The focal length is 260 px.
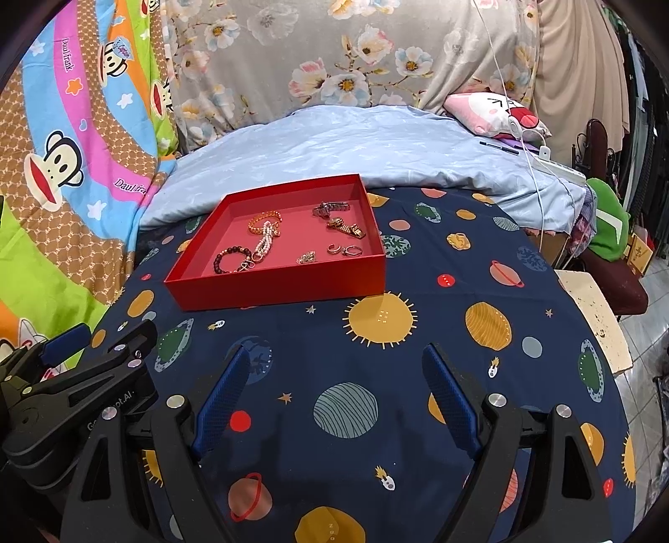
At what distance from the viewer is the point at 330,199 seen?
0.44 meters

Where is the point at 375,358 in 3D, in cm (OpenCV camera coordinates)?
(3.4, 6.6, 21.4)

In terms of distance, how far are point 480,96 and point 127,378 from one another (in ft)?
4.07

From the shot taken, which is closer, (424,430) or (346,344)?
(424,430)

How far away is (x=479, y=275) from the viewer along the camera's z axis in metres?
0.27

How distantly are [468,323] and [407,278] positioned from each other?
0.09 m

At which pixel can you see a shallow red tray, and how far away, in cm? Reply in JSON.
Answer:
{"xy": [276, 288], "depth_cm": 25.5}

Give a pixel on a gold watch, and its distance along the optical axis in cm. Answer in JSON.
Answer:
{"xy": [345, 228], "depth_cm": 36.3}

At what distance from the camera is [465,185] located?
0.44 meters

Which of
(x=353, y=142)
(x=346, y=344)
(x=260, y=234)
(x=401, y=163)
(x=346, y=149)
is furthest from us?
(x=353, y=142)

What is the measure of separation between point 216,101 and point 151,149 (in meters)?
0.50

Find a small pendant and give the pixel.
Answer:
(307,257)

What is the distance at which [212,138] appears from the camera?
1.04 m

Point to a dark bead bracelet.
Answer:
(228, 260)

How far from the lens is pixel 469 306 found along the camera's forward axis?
0.785 ft

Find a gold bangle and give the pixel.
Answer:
(262, 220)

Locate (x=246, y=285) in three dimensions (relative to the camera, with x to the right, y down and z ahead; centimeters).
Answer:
(-8.9, 0.4, 24.9)

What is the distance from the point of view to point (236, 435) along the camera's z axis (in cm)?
17.0

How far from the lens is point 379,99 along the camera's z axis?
3.188 ft

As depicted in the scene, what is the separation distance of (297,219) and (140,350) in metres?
0.33

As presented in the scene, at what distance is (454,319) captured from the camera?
9.07 inches

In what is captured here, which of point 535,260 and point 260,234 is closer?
point 535,260

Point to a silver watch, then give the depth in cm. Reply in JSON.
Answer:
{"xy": [330, 208], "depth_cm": 41.5}
